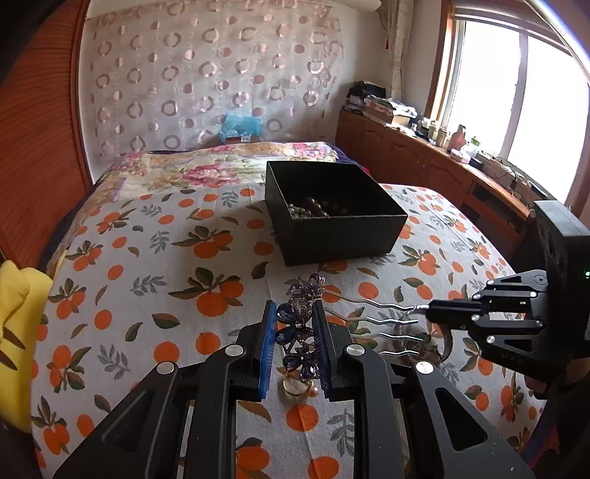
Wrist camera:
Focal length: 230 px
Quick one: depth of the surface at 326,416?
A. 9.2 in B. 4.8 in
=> B.
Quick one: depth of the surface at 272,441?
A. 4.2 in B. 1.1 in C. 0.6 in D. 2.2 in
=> A.
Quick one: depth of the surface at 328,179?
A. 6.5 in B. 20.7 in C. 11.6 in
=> C.
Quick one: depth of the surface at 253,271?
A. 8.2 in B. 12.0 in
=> A.
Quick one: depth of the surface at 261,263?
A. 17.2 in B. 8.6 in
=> B.
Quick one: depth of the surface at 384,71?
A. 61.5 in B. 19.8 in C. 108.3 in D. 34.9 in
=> A.
